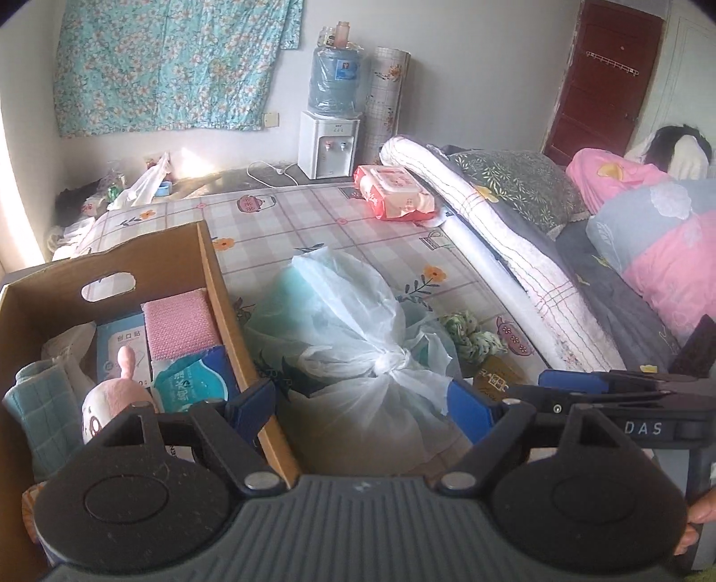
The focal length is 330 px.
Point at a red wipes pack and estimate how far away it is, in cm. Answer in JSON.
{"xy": [394, 193], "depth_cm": 58.2}
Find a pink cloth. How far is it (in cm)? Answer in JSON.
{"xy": [179, 323], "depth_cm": 33.1}
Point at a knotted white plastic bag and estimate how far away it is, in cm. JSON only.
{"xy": [358, 331], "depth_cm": 27.9}
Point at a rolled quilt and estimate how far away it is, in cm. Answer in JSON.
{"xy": [501, 242], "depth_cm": 51.7}
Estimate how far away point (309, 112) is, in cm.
159.6
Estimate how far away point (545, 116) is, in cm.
223.7
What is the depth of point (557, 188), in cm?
71.9
